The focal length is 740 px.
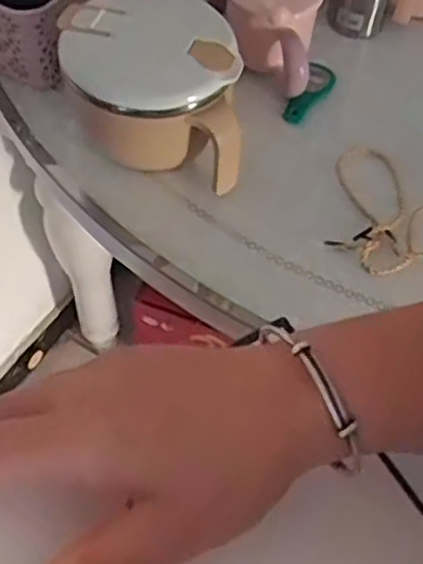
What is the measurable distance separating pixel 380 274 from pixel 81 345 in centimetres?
100.4

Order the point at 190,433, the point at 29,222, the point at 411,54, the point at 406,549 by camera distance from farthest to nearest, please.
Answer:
1. the point at 29,222
2. the point at 411,54
3. the point at 406,549
4. the point at 190,433

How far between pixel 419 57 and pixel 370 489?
2.391ft

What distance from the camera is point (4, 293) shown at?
4.209 feet

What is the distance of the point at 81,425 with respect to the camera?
0.263 metres

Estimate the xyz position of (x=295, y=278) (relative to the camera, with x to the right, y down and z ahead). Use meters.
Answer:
(0.076, -0.003, 0.669)

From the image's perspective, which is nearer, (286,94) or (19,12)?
(19,12)

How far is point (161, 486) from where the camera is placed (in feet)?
0.872

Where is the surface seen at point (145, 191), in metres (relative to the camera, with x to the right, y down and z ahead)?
(-0.063, -0.087, 0.710)

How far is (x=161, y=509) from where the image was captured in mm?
267

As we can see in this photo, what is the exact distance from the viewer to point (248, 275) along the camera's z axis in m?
0.667

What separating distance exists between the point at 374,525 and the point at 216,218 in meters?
0.395

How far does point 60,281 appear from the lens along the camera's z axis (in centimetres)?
141.5

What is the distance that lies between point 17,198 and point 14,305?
0.247m

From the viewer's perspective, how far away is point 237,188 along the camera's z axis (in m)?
0.718

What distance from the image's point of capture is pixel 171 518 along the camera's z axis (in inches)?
10.53

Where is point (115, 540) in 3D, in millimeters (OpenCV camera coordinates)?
(-33, 90, 267)

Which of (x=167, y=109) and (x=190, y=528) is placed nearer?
(x=190, y=528)

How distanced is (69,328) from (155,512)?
4.332 feet

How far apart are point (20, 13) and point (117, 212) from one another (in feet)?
0.709

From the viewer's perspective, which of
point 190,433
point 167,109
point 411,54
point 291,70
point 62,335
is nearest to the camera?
point 190,433

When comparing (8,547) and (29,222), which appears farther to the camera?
(29,222)

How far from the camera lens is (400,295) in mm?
661
